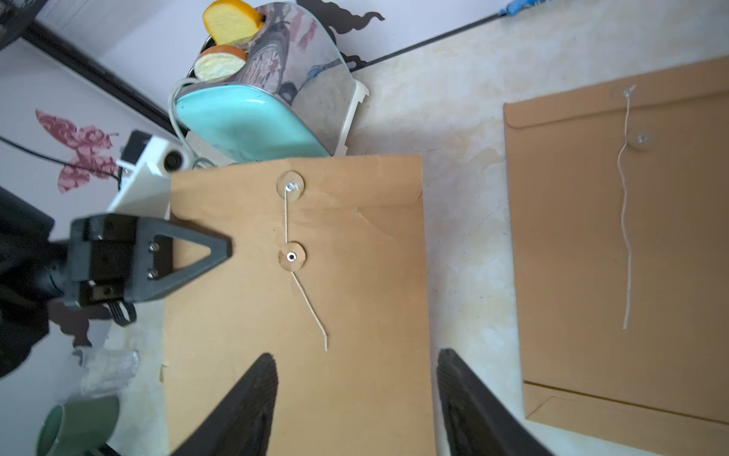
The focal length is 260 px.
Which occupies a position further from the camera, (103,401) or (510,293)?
(103,401)

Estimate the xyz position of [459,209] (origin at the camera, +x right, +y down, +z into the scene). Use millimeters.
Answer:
(138, -13, 338)

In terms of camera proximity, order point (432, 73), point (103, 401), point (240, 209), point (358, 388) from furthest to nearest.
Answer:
point (103, 401) > point (432, 73) > point (240, 209) > point (358, 388)

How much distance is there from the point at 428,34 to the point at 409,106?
162 mm

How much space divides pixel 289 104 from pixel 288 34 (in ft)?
0.30

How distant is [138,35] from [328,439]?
81.8 cm

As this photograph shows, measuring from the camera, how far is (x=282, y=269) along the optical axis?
212mm

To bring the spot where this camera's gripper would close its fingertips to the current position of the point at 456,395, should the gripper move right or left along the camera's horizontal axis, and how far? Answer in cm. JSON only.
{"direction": "right", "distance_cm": 3.1}

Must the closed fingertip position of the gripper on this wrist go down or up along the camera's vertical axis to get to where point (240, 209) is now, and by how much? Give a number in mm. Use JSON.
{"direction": "up", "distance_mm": 59}

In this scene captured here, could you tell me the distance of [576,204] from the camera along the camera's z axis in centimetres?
28.0

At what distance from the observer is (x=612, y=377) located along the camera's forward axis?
0.22m

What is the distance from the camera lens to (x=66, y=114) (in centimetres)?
62.1

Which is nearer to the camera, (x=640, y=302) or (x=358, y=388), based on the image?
(x=358, y=388)

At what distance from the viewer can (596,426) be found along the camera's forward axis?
8.53 inches

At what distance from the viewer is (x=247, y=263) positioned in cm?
21.7

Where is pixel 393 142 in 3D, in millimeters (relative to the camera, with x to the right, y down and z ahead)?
(64, -121, 427)

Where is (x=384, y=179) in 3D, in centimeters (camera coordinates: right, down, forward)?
(2.4, -3.0, 20.8)

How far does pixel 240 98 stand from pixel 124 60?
58.5cm

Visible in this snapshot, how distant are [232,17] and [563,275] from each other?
514 millimetres

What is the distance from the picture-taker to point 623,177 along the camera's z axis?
10.63 inches

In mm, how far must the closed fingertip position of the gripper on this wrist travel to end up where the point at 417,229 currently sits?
128

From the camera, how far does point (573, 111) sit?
0.32 metres

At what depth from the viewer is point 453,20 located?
45.6 centimetres

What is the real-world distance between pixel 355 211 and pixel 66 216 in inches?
31.64

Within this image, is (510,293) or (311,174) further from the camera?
(510,293)

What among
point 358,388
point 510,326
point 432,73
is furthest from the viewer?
point 432,73

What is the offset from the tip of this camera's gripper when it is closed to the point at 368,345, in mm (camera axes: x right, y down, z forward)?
(9, 41, 105)
